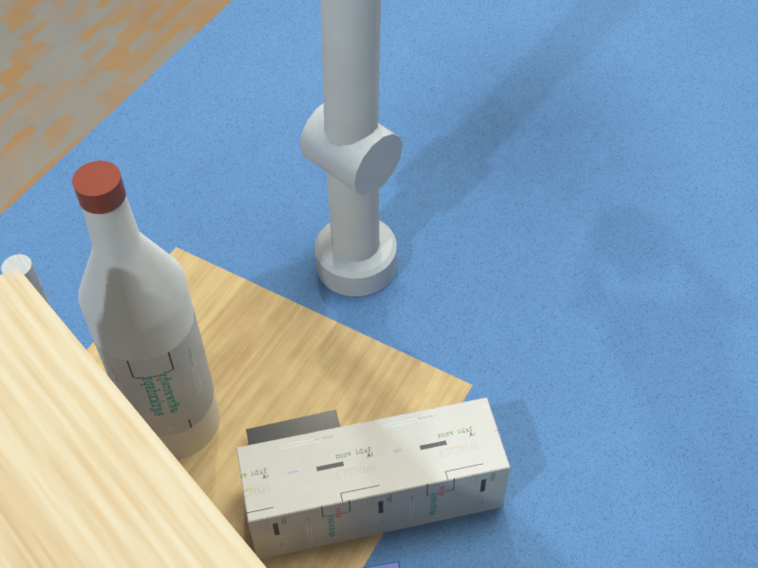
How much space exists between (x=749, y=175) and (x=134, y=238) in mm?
647

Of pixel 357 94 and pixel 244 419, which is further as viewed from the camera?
pixel 244 419

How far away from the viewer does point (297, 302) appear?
0.984 metres

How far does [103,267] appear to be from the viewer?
0.716 metres

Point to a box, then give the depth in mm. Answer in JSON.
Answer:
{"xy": [372, 477], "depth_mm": 800}

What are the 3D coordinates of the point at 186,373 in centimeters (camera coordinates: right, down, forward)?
(-14.4, 6.7, 80.7)

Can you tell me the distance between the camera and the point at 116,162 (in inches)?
42.99

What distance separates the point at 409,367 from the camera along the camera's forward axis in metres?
0.939

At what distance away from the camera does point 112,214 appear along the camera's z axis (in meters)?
0.679

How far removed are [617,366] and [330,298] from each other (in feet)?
0.864

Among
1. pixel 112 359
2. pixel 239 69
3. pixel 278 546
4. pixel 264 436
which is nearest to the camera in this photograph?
pixel 112 359

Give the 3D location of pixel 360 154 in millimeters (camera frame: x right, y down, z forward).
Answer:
(-14, -101, 843)

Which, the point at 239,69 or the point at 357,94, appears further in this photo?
the point at 239,69

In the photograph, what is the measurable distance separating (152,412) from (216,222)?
0.268 metres

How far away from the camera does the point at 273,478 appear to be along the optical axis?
31.52 inches

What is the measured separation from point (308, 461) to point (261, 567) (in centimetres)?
29.8

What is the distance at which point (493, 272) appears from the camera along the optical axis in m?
1.002

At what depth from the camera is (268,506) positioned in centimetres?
78.7
